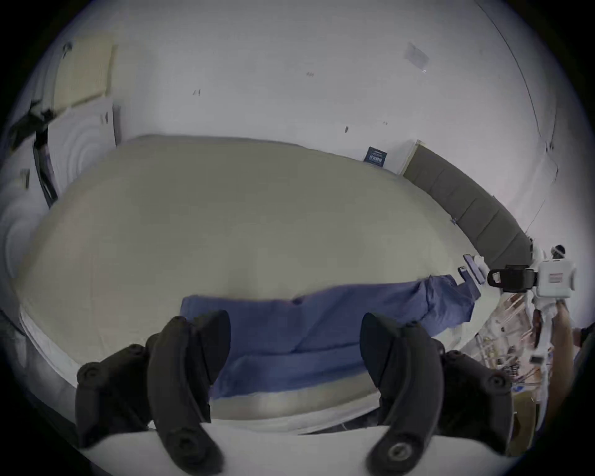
Ranking pixel <304, 121> and pixel <327, 229> by depth, the farther comes out as pixel <304, 121>.
From where the picture was taken, pixel <165, 145> is about 66.1 centimeters away.
The distance from the camera to pixel <192, 185> is 45.8 centimeters.
The camera sees pixel <316, 300> at a depth of 29.0 centimeters.
The image puts pixel <312, 147> at a depth of 106.3 centimeters.
